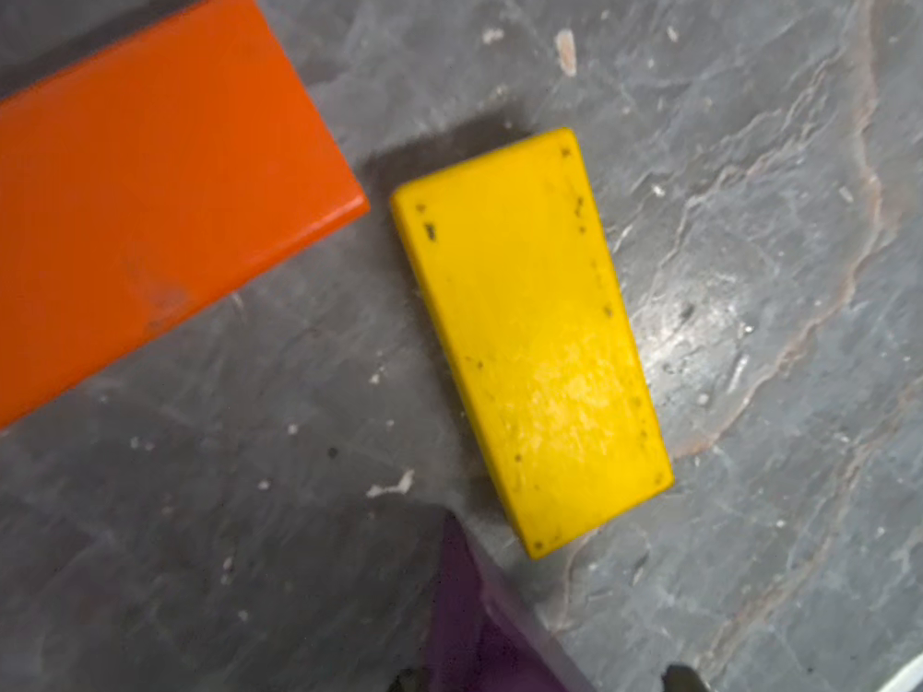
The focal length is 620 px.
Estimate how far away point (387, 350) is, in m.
0.10
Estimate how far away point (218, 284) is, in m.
0.08
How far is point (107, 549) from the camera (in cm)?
9.5
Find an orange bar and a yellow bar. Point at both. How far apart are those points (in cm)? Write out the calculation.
Orange bar: pixel (49, 220), depth ≈ 7.3 cm
Yellow bar: pixel (530, 337), depth ≈ 9.5 cm
Gap in the image plane ≈ 5.8 cm
Depth gap = 9.5 - 7.3 = 2.2 cm
Distance = √(gap in the image plane² + depth gap²) = √(5.8² + 2.2²) = 6.2 cm
